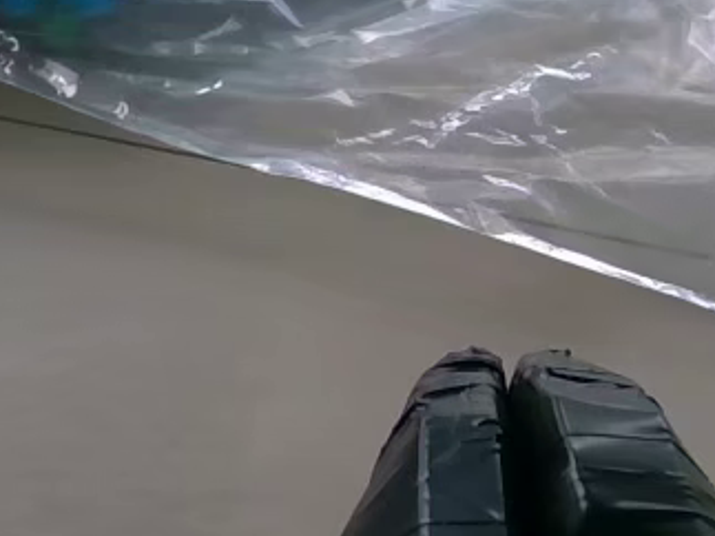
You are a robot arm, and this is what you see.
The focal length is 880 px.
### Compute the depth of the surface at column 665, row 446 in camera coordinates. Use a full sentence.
In this image, the depth of the surface at column 665, row 446 is roughly 6.9 centimetres.

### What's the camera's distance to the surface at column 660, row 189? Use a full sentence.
Seen from the camera, the surface at column 660, row 189 lies at a depth of 20.5 centimetres.

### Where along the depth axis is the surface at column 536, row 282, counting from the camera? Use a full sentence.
From the viewpoint of this photo, the surface at column 536, row 282 is 18.1 centimetres away.

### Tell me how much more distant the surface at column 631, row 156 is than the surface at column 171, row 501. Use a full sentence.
Along the optical axis, the surface at column 631, row 156 is offset behind the surface at column 171, row 501 by 7.4 centimetres.

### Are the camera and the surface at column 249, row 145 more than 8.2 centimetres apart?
yes

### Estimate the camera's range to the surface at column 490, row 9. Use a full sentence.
Measured from the camera, the surface at column 490, row 9 is 22.4 centimetres away.

